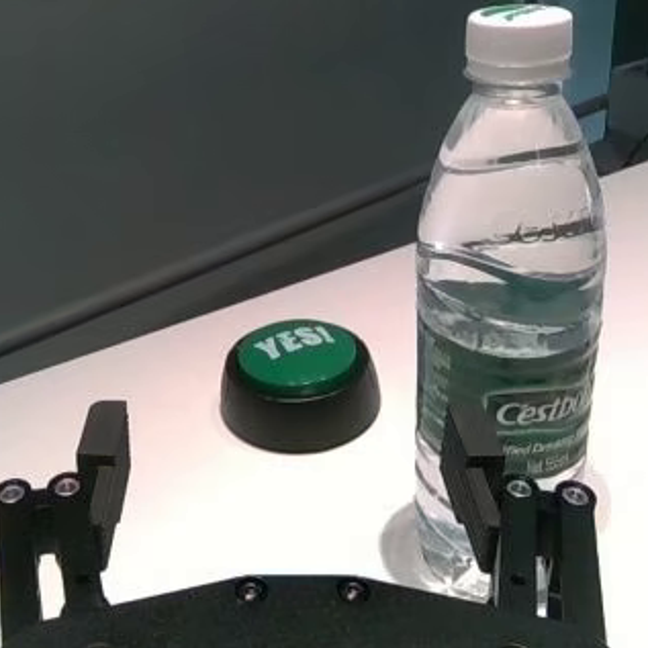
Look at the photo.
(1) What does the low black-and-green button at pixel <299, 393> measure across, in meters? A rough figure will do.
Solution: about 0.08 meters
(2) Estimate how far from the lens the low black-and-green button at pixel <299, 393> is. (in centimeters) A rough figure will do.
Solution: about 40 centimeters
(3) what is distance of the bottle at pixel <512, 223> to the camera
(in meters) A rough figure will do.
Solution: about 0.25 meters
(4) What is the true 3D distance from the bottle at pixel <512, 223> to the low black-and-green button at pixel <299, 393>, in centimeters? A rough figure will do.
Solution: about 18 centimeters
